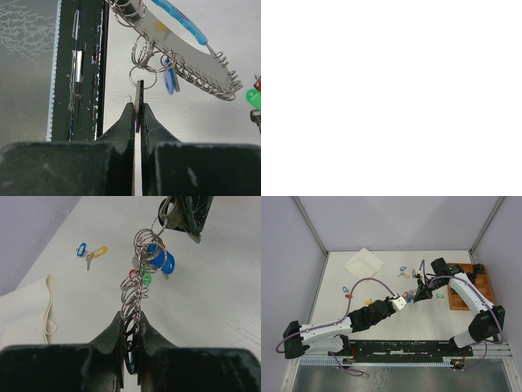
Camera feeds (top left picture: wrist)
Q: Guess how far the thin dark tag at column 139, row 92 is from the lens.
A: Its depth is about 125 mm.
